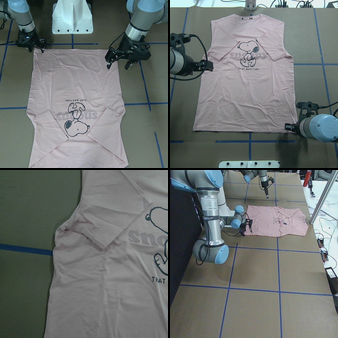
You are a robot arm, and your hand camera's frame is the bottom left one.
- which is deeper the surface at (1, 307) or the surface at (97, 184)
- the surface at (97, 184)
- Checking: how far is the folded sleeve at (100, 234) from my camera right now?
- 13.6 inches
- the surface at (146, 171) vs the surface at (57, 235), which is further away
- the surface at (146, 171)
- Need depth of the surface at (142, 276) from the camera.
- 13.4 inches
